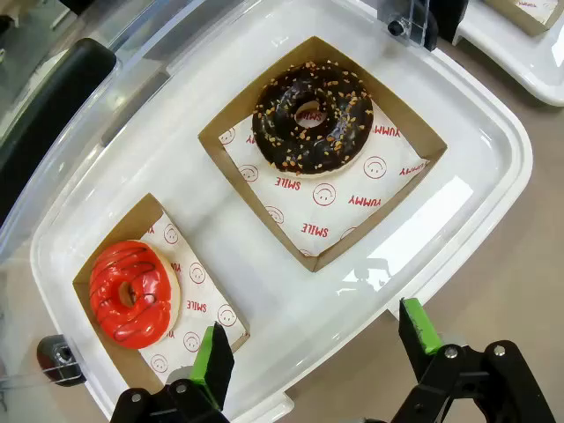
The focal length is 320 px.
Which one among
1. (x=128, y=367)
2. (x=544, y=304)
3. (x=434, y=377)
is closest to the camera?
(x=434, y=377)

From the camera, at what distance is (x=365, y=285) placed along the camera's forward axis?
22.2 cm

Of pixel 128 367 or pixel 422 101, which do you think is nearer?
pixel 422 101

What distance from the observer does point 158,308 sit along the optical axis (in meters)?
0.231

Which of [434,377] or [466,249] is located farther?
[466,249]

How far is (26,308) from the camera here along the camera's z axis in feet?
1.012

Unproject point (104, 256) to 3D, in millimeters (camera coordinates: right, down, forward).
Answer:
(-153, 35, 247)

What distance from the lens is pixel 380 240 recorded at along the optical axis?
22.4 centimetres

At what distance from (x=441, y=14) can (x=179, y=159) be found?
249mm

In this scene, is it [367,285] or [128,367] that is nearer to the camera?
[367,285]

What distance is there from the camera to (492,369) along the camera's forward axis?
0.075 meters

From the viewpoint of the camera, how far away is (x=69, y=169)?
0.282 metres

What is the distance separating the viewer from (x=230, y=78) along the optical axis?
265mm

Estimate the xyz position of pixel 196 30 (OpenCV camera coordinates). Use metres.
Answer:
(-0.081, -0.178, 0.264)

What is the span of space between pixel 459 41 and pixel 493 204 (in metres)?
0.158

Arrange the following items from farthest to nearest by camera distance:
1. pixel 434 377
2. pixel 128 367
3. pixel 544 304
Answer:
pixel 128 367, pixel 544 304, pixel 434 377

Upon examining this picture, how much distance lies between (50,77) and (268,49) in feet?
0.758

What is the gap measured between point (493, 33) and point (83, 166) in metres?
0.424

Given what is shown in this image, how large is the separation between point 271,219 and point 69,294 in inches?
9.22

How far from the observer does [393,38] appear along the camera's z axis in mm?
227

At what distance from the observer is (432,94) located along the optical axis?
0.727 feet

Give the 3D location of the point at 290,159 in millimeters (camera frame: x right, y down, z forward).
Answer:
(6, -39, 220)

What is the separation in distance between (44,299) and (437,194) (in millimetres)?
395
